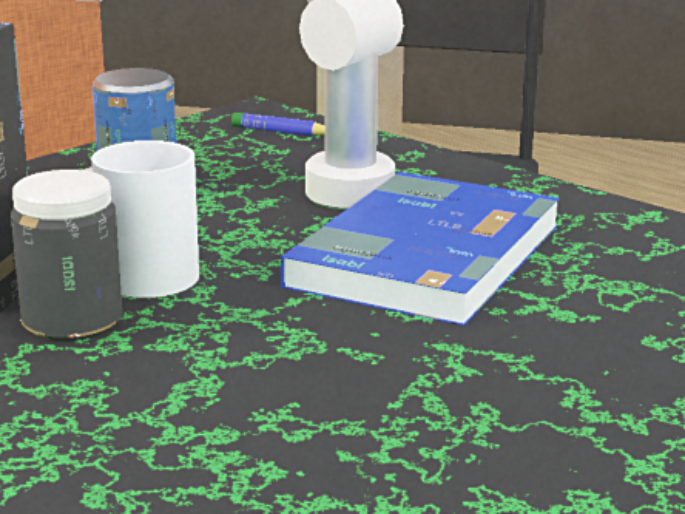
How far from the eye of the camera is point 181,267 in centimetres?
103.1

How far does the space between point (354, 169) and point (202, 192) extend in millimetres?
150

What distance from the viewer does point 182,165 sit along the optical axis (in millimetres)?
1004

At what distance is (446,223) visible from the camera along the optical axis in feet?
3.621

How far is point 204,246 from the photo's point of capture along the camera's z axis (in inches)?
44.24

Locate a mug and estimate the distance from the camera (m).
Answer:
(153, 215), 1.002 m

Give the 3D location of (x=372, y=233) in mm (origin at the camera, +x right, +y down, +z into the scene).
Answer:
(25, -19, 1080)

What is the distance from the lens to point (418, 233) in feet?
3.546

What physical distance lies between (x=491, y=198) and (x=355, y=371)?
0.303m

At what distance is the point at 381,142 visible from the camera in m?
1.391

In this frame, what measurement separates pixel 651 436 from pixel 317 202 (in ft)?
1.534

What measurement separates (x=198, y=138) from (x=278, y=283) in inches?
15.46

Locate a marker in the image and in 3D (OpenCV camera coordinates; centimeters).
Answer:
[276,124], at (-7.0, -14.2, 141.4)

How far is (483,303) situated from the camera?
40.05 inches

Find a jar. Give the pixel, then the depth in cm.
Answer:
[67,255], 92.4 cm

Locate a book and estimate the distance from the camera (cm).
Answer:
(421, 247), 105.3 cm

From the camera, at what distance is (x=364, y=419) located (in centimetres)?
85.4

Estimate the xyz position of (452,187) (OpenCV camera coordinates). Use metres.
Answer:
(0.099, -0.062, 1.185)
